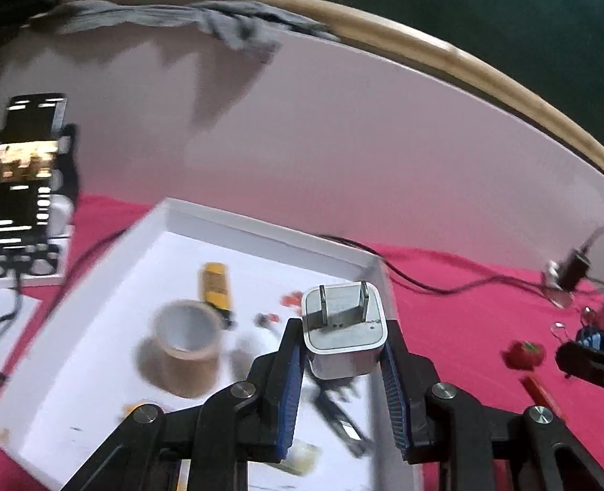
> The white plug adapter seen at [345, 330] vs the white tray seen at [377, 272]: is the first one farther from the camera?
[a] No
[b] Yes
a
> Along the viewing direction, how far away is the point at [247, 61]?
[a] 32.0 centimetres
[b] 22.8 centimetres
a
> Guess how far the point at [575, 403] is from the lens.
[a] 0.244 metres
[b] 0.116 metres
a
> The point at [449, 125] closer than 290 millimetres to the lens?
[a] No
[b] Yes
a
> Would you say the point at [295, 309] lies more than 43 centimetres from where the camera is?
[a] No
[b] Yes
a
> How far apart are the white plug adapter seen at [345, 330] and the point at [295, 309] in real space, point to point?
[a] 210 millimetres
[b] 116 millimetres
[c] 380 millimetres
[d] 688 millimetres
a
